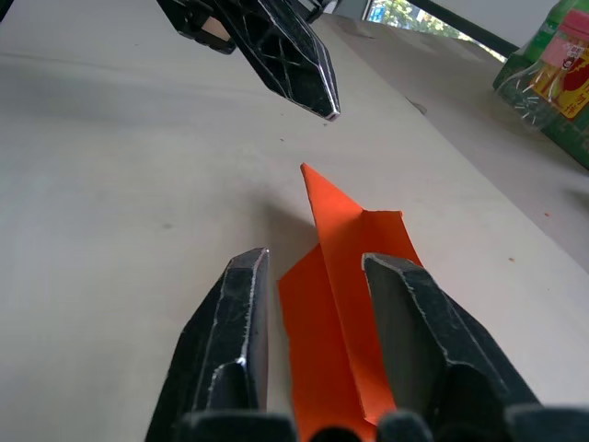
Of point (496,273) and point (463,351), the more remote from the camera is point (496,273).
Point (79,368) is at a depth of 13 centimeters.
Point (386,109) is more remote from the camera than point (234,308) by 29 centimeters.
Looking at point (31,426) and point (359,59), the camera sits closer to point (31,426).
The distance of point (496,273) from point (31,426) is about 23 centimeters.
